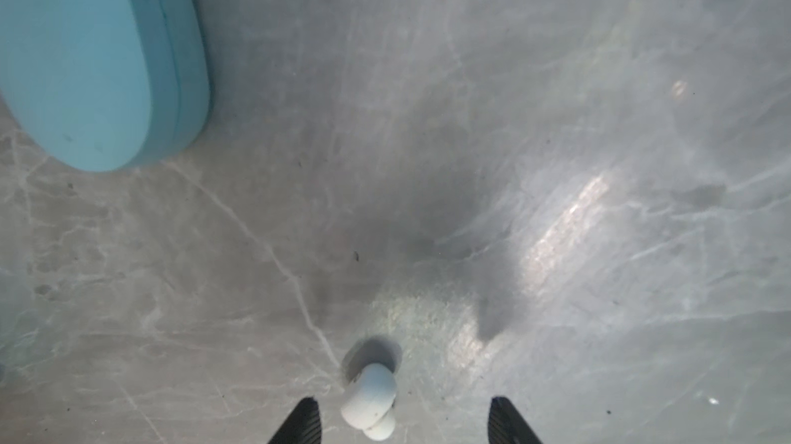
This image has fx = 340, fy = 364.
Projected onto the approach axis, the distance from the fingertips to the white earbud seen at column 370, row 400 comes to 1.1 cm.
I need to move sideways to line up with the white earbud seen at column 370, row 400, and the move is 1.0 cm to the left.
